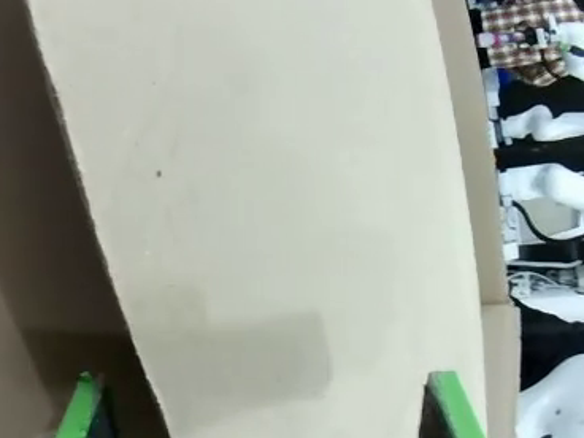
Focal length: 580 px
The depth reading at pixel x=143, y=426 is 179 mm.
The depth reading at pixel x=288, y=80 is 140 mm.
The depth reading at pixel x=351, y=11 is 152 mm.
